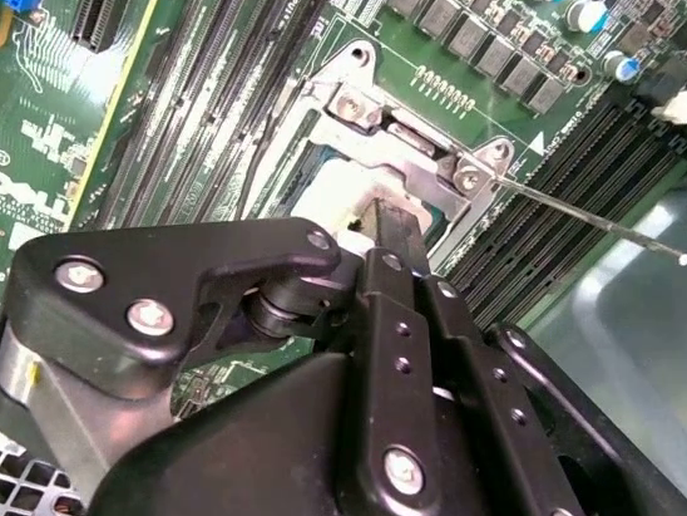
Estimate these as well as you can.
Depth estimate for point (40, 275), please.
Answer:
2.7 in
Tell me the distance from the camera to point (138, 275).
Answer:
3.1 in
Work out how far point (475, 133) is from the camera's viewpoint.
Answer:
6.4 in
What's the distance from my viewpoint to point (365, 211)?
Answer:
6.6 in
